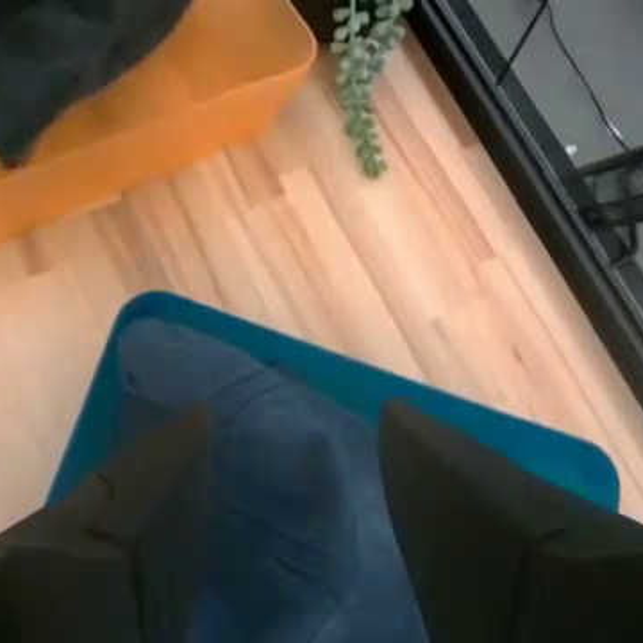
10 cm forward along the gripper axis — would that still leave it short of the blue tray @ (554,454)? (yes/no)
Yes
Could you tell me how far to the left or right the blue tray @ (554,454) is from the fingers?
14.5 cm to the right
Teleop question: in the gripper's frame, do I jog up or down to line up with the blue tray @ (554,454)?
Down
